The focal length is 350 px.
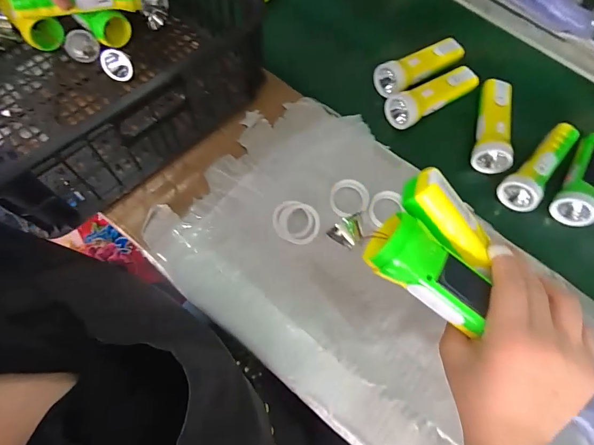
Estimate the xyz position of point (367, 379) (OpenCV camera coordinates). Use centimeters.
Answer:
(8.1, 18.2, 40.9)

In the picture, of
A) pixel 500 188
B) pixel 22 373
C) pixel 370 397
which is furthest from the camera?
pixel 500 188

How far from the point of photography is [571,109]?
68.5 centimetres

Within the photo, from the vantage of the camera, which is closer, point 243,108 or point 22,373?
point 22,373

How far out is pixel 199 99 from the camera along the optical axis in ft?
1.709

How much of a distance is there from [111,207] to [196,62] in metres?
0.251

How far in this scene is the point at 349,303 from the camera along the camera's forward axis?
0.446 m

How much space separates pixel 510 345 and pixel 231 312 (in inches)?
11.56

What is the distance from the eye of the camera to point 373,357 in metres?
0.420

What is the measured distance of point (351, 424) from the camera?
0.393 meters

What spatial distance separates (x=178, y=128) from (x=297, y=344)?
0.330 metres

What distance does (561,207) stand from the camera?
490 mm

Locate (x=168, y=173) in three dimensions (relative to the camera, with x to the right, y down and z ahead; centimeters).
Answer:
(-17.4, -6.7, 47.9)

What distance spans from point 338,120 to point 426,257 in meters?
0.343

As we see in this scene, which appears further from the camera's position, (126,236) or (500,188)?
(500,188)

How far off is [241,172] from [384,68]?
27.8 cm

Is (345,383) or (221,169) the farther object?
(221,169)

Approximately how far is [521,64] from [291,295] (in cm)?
69.5

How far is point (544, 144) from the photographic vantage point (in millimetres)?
505

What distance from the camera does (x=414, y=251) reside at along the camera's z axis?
25.0 centimetres

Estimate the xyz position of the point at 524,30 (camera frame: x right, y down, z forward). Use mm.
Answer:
(423, -356, 654)

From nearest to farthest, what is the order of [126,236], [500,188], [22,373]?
[22,373], [126,236], [500,188]

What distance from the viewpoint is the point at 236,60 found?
554mm
